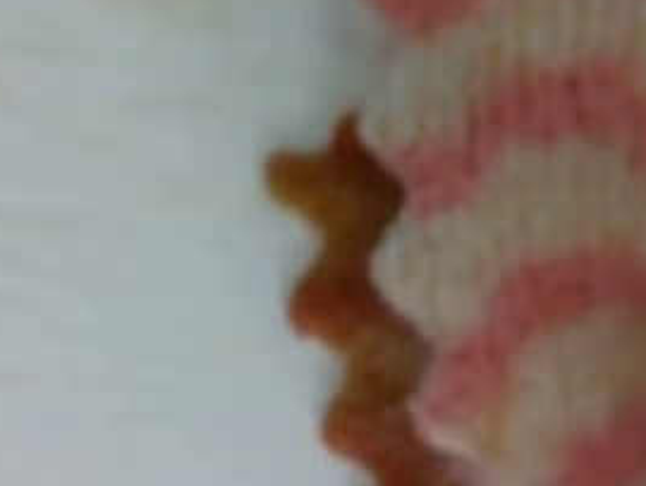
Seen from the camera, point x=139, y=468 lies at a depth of 10 centimetres.
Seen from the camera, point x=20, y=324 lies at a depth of 10 centimetres.
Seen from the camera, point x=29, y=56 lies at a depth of 9 centimetres.
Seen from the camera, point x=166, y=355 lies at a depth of 10 centimetres.
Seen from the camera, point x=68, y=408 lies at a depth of 10 centimetres.
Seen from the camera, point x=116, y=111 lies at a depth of 10 centimetres.
